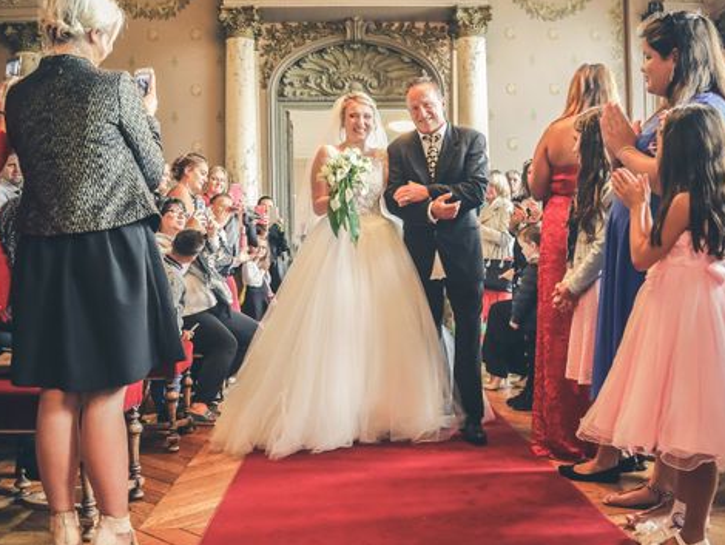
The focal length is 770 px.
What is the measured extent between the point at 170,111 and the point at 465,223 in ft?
26.0

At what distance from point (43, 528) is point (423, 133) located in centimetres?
262

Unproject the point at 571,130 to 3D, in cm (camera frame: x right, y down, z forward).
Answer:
(94, -64, 346)

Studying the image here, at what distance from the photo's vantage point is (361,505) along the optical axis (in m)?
2.90

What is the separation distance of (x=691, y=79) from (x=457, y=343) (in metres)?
1.84

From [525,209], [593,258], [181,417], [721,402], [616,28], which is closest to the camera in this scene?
[721,402]

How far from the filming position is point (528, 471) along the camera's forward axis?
338 cm

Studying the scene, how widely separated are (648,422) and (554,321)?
1.40 m

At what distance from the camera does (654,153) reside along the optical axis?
265 cm

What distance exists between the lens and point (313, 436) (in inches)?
149

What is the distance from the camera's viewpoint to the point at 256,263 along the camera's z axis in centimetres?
667

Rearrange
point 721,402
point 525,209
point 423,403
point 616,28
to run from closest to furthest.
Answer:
point 721,402 → point 423,403 → point 525,209 → point 616,28

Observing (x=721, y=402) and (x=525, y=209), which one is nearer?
(x=721, y=402)

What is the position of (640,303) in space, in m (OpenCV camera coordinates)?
(0.87, 0.10, 2.38)

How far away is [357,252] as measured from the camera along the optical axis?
4.16m

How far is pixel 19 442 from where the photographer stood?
3112 millimetres

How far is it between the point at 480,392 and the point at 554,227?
96 centimetres

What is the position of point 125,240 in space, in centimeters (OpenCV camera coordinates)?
(-68, -9, 221)

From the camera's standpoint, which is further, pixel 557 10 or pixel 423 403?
pixel 557 10

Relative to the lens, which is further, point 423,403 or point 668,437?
point 423,403

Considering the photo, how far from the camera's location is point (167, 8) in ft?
36.1

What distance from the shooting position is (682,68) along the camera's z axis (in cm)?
262

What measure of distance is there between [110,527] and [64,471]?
0.68ft
